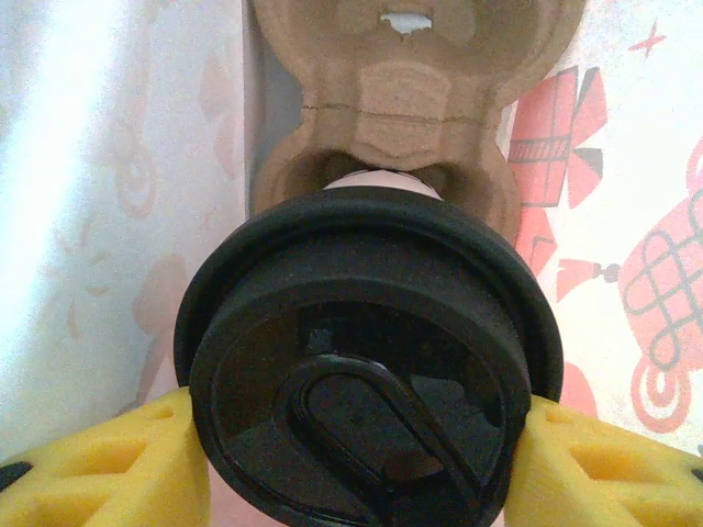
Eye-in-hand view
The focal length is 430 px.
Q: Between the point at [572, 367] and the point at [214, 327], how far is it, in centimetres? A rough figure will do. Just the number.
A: 10
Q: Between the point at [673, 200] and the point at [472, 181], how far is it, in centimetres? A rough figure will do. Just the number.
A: 8
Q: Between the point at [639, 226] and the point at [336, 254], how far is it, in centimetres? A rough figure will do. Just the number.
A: 8
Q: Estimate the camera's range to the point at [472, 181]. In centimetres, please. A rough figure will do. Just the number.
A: 16
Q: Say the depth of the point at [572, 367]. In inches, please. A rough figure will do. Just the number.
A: 5
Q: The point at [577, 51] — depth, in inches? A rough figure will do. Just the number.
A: 5
